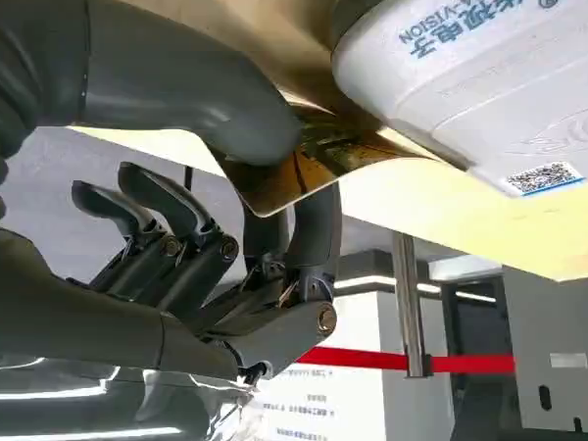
farther-by the point at (413, 324) vs the point at (539, 373) = 463 millimetres
distance camera to the point at (534, 318) = 955 millimetres
the point at (541, 371) distance to camera = 908 millimetres
est. distance the point at (413, 324) to the point at (535, 431) = 527 millimetres
the point at (535, 431) camera depth = 868 millimetres
